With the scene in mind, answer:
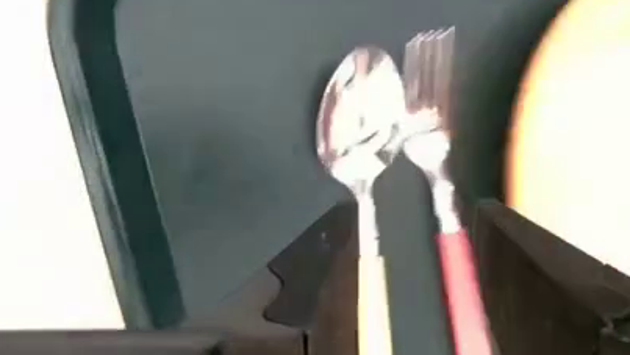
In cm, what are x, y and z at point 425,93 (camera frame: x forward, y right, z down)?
(23.6, 5.3, -4.0)

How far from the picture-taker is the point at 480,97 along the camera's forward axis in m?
0.246

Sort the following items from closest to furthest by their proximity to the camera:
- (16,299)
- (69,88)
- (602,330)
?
(602,330) → (69,88) → (16,299)

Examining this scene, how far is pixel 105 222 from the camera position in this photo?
0.643ft

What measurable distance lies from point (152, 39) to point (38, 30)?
4.0 centimetres

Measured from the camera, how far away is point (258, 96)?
223 millimetres

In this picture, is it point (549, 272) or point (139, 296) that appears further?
point (139, 296)

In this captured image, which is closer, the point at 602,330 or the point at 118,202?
the point at 602,330

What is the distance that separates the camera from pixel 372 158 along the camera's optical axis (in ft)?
0.760

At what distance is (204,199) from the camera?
8.77 inches

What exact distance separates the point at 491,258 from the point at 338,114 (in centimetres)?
13.9

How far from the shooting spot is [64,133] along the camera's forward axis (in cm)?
20.7

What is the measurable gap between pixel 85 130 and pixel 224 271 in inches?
3.21

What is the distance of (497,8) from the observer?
242 millimetres

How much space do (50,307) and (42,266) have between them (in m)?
0.017

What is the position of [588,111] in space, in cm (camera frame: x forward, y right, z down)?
(24.8, 14.3, -3.4)

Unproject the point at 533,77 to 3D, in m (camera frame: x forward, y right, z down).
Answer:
(0.219, 0.100, -0.046)

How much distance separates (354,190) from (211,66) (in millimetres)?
83

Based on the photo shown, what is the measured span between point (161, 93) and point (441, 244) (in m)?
0.146

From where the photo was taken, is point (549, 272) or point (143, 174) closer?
point (549, 272)

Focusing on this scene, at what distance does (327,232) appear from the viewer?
0.088 metres

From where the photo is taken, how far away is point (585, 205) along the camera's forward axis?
0.844 ft

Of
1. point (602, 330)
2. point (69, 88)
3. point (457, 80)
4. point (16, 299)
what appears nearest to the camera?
point (602, 330)
